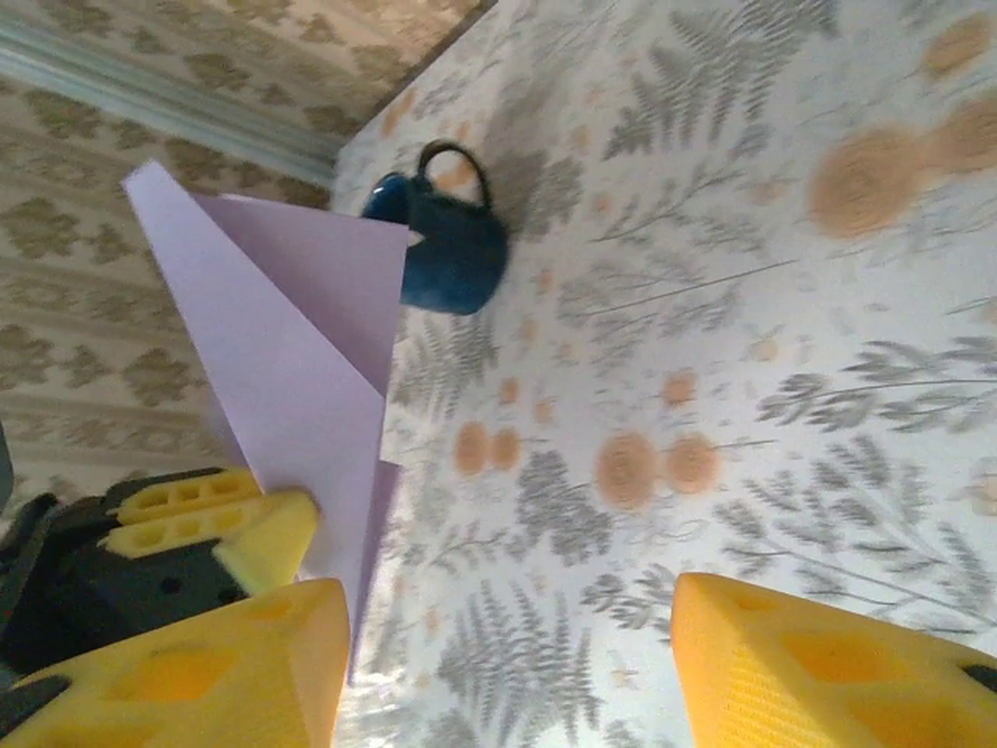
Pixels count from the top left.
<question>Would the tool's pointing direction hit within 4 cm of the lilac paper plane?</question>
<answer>No</answer>
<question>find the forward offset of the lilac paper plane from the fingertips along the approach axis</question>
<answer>12.2 cm</answer>
